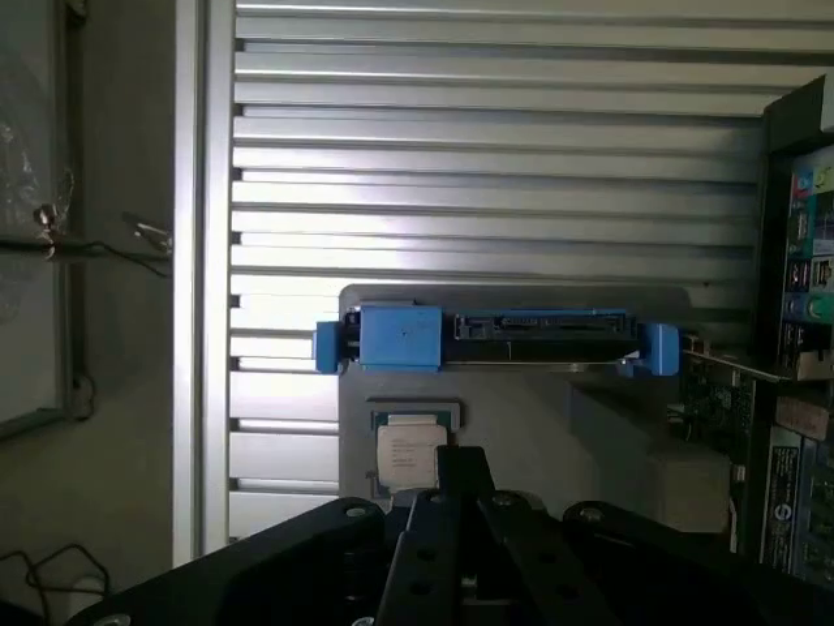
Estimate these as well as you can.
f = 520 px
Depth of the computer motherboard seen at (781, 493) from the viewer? 12.0 inches
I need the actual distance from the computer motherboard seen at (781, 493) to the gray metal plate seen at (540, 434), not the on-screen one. 5.8 inches
